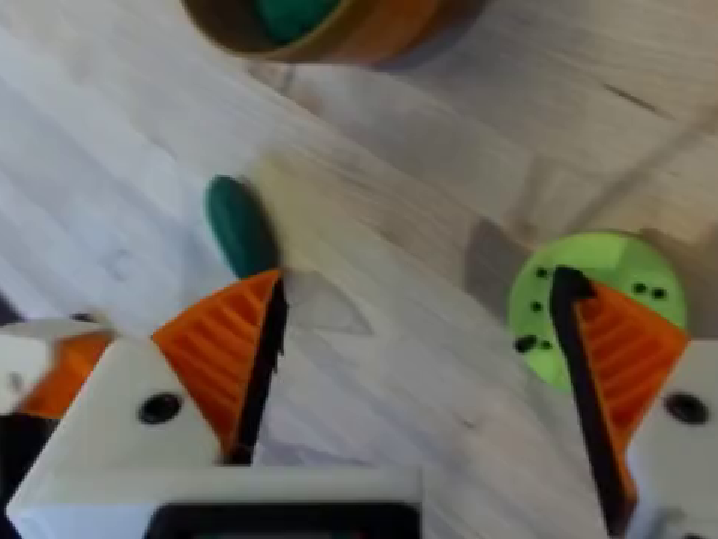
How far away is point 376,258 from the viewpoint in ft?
1.18

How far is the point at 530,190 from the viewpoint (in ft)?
0.97

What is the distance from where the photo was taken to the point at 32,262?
60.5 cm

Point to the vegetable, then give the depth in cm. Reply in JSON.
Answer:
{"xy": [238, 225], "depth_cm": 39.2}

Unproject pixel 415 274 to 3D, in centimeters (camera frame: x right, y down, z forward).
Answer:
(3.6, 0.3, 34.6)

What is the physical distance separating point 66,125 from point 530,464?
0.50 meters

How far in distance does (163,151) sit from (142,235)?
79 millimetres

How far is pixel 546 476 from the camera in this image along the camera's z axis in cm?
32.0

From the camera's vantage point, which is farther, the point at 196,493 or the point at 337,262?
the point at 337,262

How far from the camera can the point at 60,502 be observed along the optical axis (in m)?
0.12

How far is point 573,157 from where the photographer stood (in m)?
0.28

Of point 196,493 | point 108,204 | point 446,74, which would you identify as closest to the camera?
point 196,493

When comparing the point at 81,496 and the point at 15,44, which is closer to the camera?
the point at 81,496

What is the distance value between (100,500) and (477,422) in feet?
0.84

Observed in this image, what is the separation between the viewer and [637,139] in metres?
0.26

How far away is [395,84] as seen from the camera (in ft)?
1.09

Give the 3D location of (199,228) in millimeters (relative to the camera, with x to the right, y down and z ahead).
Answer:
(-127, -33, 452)

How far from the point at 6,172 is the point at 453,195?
51.8 cm
